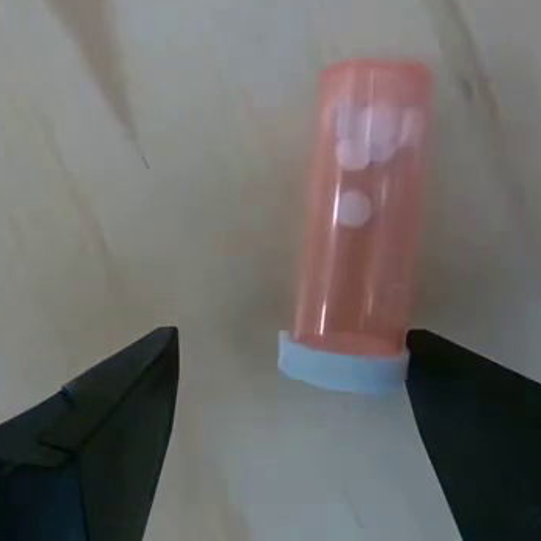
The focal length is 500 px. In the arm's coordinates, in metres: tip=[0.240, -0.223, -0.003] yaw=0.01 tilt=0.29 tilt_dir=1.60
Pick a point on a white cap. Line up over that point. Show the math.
White cap: at (341, 365)
Where the gripper would land: (302, 354)
Error right in the picture ≈ 0.007 m
Error up in the picture ≈ -0.001 m
Picture right, in the arm's axes = (cos(yaw), sin(yaw)) = (cos(0.01), sin(0.01)) = (1.000, 0.010)
Picture up, in the arm's axes = (-sin(yaw), cos(yaw)) = (-0.010, 1.000)
Move = error right * picture right + error up * picture up = 0.007 * (1.000, 0.010) + (-0.001) * (-0.010, 1.000) = (0.007, -0.001) m
Goal = tip + move = (0.240, -0.223) + (0.007, -0.001) = (0.247, -0.224) m
Distance to move = sqrt(0.007^2 + (-0.001)^2) = 0.007 m
Lined up before the move (within 0.02 m)? 0.007 < 0.02, so yes
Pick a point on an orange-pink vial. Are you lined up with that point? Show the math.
Orange-pink vial: at (358, 216)
Where the gripper would land: (302, 354)
Error right in the picture ≈ 0.012 m
Error up in the picture ≈ 0.030 m
Picture right, in the arm's axes = (cos(yaw), sin(yaw)) = (cos(0.01), sin(0.01)) = (1.000, 0.010)
Picture up, in the arm's axes = (-sin(yaw), cos(yaw)) = (-0.010, 1.000)
Move = error right * picture right + error up * picture up = 0.012 * (1.000, 0.010) + 0.030 * (-0.010, 1.000) = (0.012, 0.030) m
Goal = tip + move = (0.240, -0.223) + (0.012, 0.030) = (0.252, -0.193) m
Distance to move = sqrt(0.012^2 + 0.030^2) = 0.032 m
Lined up (within 0.02 m)? 0.032 >= 0.02, so no
